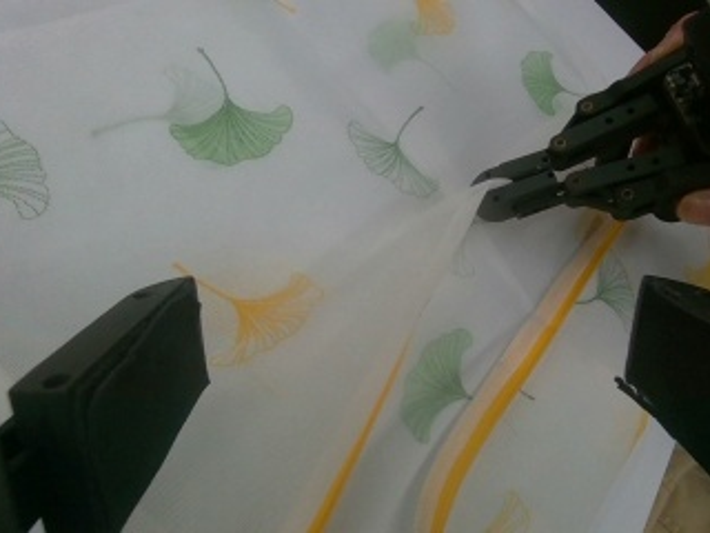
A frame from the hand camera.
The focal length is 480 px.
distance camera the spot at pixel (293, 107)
0.237m
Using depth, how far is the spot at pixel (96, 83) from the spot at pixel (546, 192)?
0.209m
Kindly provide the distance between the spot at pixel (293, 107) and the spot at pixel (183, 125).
0.054m
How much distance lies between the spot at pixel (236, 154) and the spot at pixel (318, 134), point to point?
0.043m
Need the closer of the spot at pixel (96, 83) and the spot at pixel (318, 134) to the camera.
the spot at pixel (96, 83)
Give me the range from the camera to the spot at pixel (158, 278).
0.184m
